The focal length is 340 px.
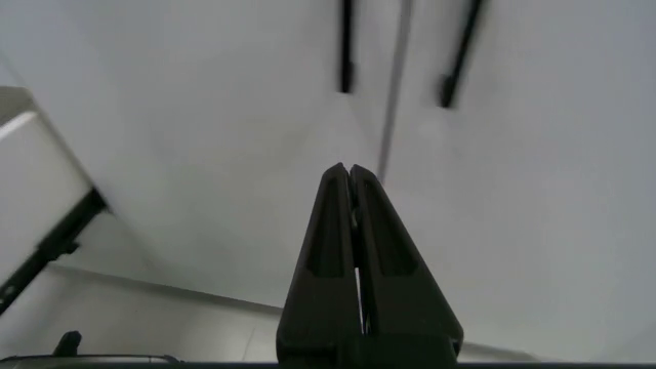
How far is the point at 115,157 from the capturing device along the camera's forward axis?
41.9 cm

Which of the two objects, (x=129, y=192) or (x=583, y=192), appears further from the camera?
(x=129, y=192)

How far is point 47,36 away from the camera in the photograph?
1.019ft

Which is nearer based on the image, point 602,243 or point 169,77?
point 169,77

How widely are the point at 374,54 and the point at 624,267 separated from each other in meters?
0.437

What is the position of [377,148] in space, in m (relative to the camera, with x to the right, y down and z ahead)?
(0.055, -0.040, 0.340)

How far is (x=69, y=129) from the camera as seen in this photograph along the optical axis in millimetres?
400

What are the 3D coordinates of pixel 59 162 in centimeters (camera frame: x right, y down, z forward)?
(-36.0, -3.3, 44.6)

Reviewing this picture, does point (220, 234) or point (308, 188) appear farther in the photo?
point (220, 234)

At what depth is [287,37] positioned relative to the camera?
0.271 metres

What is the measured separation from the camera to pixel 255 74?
30.0 centimetres

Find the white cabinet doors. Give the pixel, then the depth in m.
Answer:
[205, 154], 0.385 m

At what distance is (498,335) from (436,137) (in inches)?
19.84

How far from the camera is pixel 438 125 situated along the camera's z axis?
12.26 inches

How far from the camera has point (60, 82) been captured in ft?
1.145

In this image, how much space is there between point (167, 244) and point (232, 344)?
0.887 ft

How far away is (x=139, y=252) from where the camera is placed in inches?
23.37

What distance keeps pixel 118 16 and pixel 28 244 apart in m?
0.327
